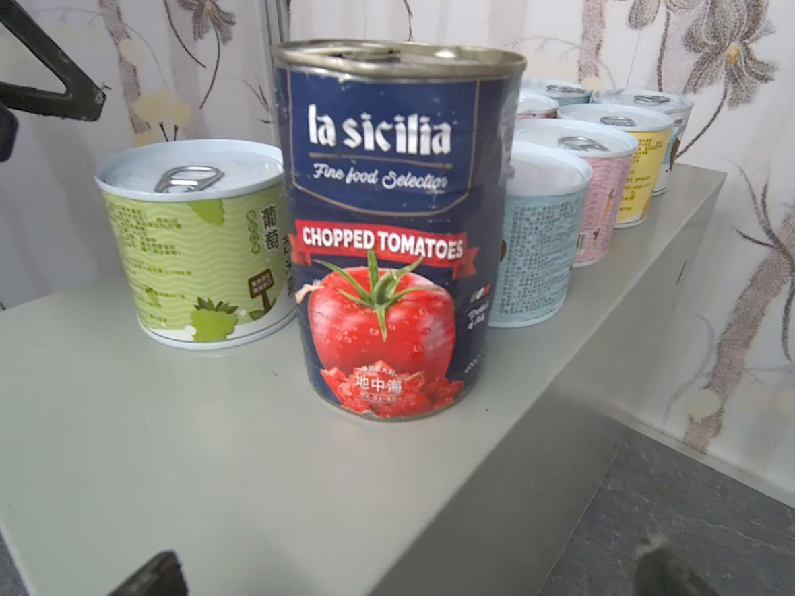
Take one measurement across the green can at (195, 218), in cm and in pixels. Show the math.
Real size ≈ 9.1 cm
Opposite edges: (185, 140), (212, 348)
Size in the image = √((212 − 185)² + (348 − 140)²) = 210 px
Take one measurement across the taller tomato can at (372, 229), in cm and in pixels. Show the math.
Real size ≈ 6.4 cm
Opposite edges: (293, 227), (501, 234)
Size in the image = √((501 − 293)² + (234 − 227)²) = 208 px
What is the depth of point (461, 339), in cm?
15.6
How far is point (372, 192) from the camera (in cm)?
12.4
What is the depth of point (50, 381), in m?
0.174
